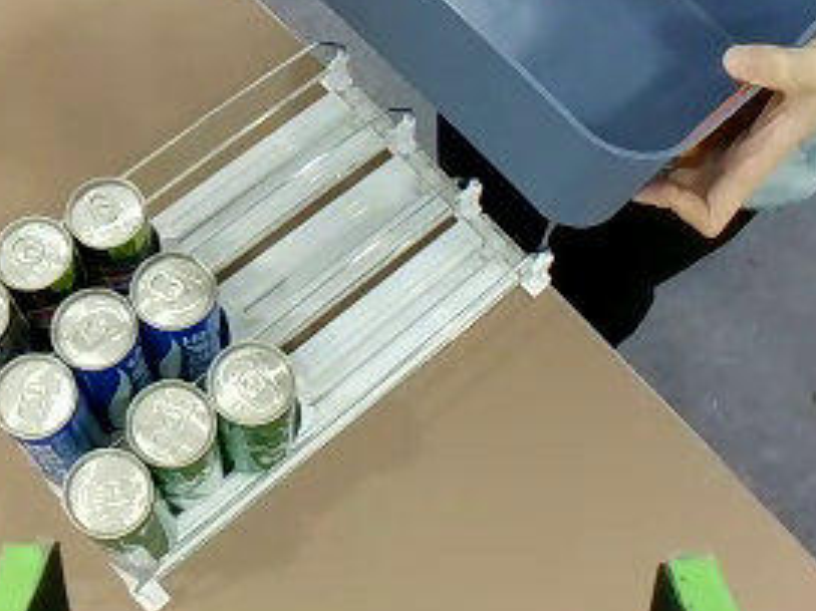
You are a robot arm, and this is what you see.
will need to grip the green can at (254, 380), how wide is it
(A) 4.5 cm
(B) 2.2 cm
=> A
